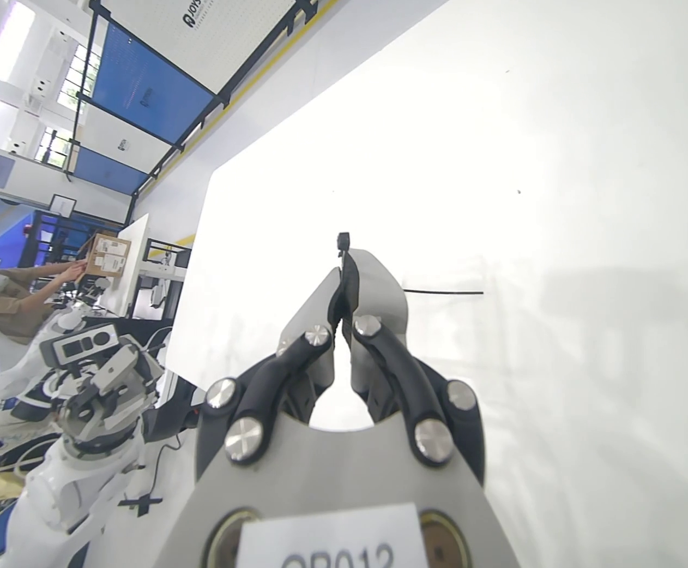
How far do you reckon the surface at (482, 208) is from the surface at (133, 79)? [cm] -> It comes to 369.3 cm.
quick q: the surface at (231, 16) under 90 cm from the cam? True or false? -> False
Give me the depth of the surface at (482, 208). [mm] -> The surface at (482, 208) sits about 224 mm away.
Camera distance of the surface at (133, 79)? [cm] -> Estimated at 240.4 cm.
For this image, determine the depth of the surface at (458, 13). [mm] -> Approximately 279 mm.
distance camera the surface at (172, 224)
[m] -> I'd estimate 3.066 m.
